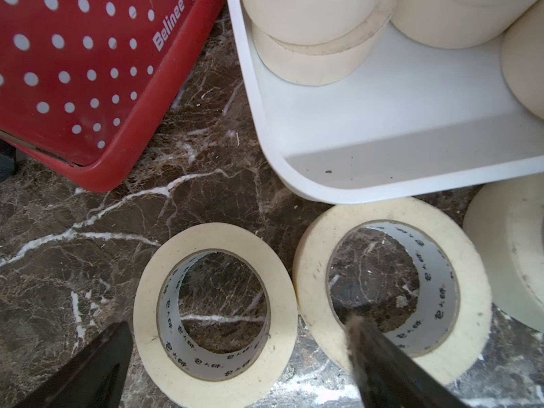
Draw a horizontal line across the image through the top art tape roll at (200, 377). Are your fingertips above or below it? above
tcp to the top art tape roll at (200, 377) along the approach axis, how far 24 mm
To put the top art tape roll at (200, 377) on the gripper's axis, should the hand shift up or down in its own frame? down
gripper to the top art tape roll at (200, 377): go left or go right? left
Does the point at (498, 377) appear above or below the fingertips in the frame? below
